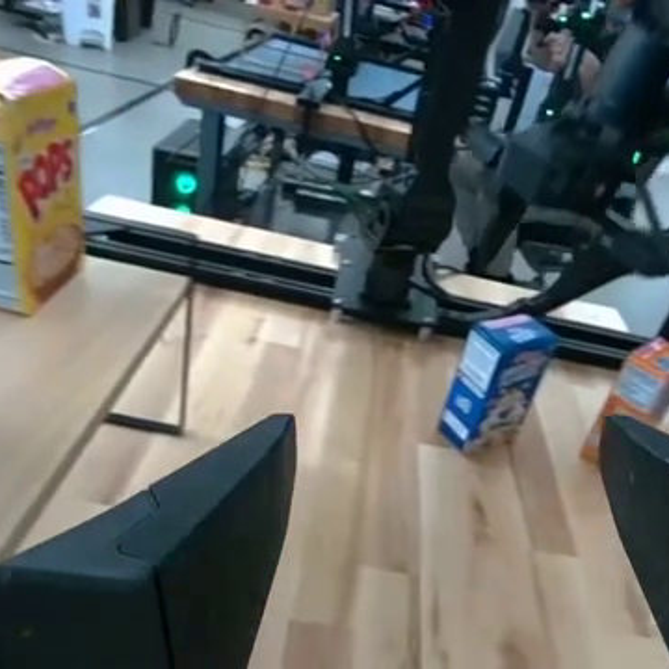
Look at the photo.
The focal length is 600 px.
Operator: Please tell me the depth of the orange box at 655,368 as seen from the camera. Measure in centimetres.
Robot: 53.1 centimetres
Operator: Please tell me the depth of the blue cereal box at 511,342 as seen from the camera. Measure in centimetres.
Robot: 51.0 centimetres
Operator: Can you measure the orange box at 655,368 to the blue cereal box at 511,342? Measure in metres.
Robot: 0.135 metres
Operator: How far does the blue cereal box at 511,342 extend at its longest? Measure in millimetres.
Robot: 134 millimetres
